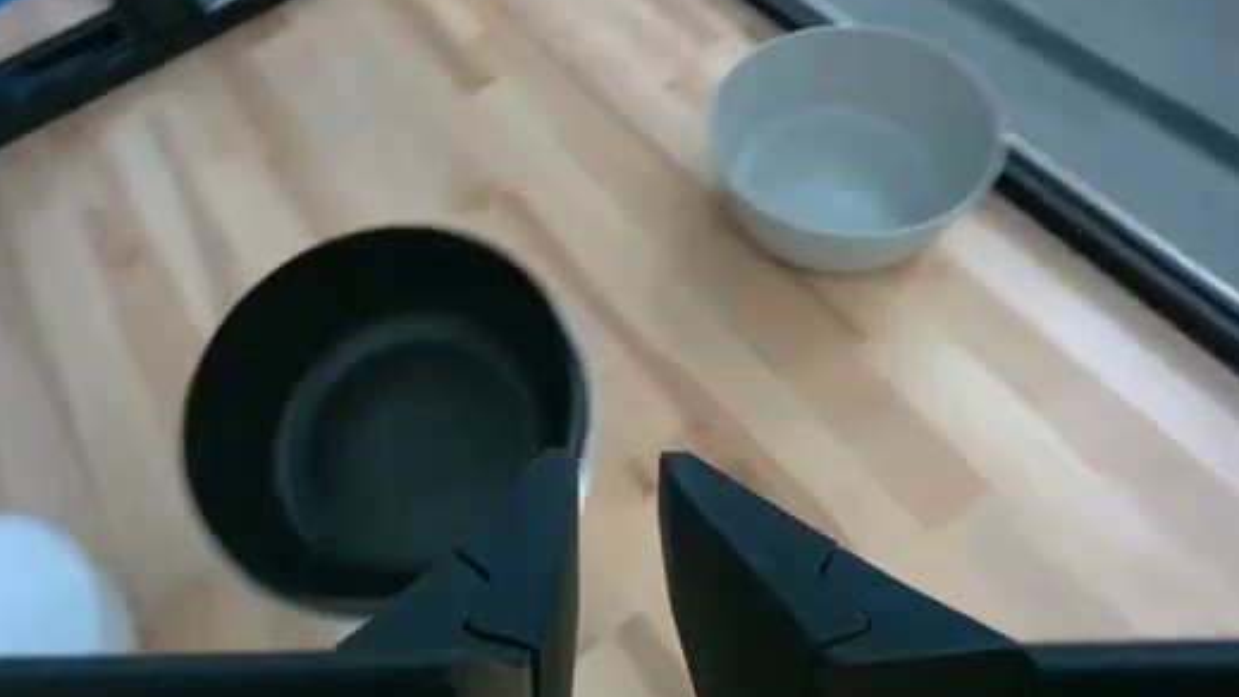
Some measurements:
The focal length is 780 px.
From the lens, the black bowl at x=387, y=385 is about 0.370 m away.
The span of the white bowl at x=855, y=122 from edge to edge is 0.155 m.
